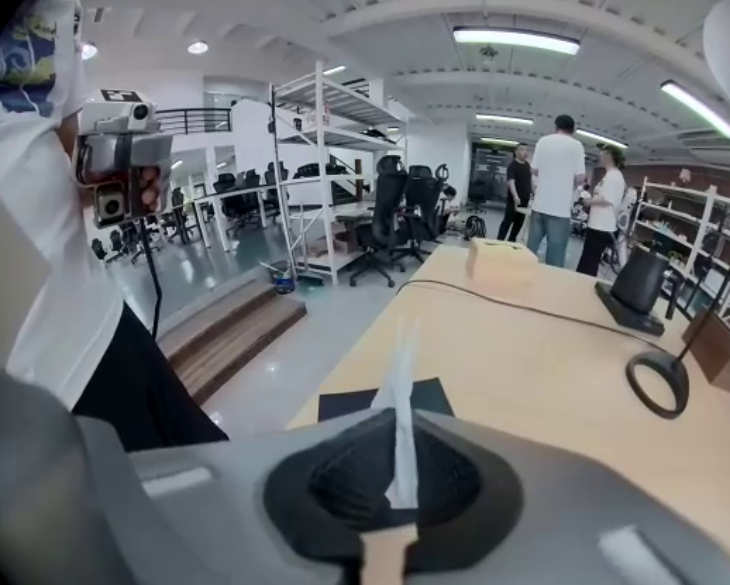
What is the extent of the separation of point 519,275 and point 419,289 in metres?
0.278

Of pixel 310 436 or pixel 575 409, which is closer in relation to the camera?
pixel 310 436

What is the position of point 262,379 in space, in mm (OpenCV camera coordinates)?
(-635, 519, 1205)

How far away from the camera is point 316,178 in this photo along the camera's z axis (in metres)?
1.765

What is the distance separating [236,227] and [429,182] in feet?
11.596

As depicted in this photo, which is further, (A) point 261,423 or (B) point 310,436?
(A) point 261,423

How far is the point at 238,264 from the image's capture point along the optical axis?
2.510 m

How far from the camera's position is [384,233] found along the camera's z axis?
1868 millimetres

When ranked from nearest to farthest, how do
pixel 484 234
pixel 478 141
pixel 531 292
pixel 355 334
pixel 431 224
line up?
pixel 531 292 → pixel 355 334 → pixel 431 224 → pixel 484 234 → pixel 478 141

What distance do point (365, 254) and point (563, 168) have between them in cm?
219.0

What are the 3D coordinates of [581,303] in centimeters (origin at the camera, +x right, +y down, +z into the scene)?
(53.6, 2.1, 36.9)

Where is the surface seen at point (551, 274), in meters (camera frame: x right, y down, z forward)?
(0.577, -0.066, 0.511)

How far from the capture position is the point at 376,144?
236.8 cm

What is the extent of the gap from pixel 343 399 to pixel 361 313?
5.099ft

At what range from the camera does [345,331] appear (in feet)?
5.074

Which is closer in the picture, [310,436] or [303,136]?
[310,436]

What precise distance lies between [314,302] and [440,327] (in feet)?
5.469

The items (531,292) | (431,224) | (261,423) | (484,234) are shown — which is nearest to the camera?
(531,292)

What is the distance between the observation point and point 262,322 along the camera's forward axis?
5.113 feet

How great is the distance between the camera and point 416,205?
8.448 feet

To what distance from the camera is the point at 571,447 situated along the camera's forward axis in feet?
0.450

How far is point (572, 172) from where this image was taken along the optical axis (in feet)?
3.802

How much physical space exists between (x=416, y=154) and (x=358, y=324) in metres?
5.143
